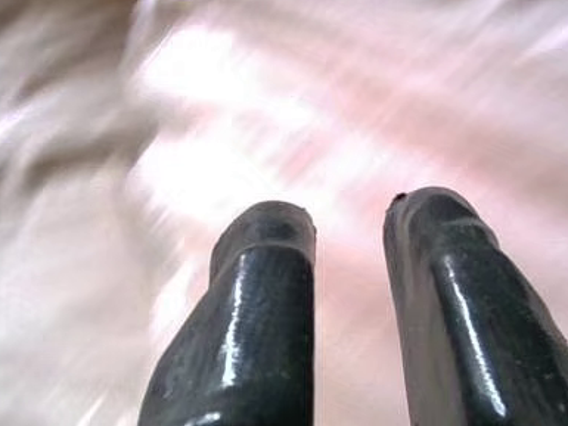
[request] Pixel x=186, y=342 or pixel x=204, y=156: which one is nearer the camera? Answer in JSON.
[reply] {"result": "pixel x=186, y=342"}
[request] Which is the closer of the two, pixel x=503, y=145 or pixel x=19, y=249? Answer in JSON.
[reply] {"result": "pixel x=503, y=145"}
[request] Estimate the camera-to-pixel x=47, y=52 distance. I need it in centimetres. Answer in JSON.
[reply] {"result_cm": 55.4}
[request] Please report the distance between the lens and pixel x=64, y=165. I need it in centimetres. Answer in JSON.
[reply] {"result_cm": 45.1}
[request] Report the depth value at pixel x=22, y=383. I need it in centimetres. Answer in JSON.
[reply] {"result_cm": 31.7}
